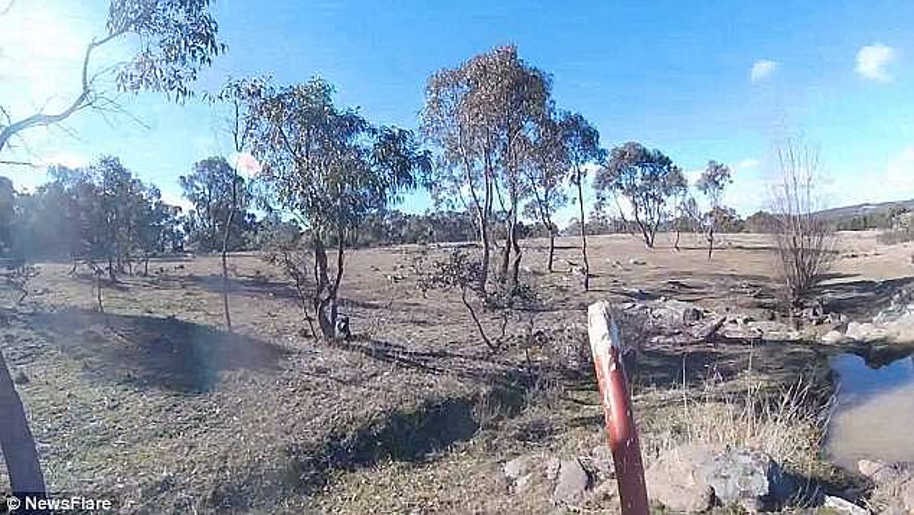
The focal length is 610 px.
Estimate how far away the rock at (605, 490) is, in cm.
598.4
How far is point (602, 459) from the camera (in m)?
6.83
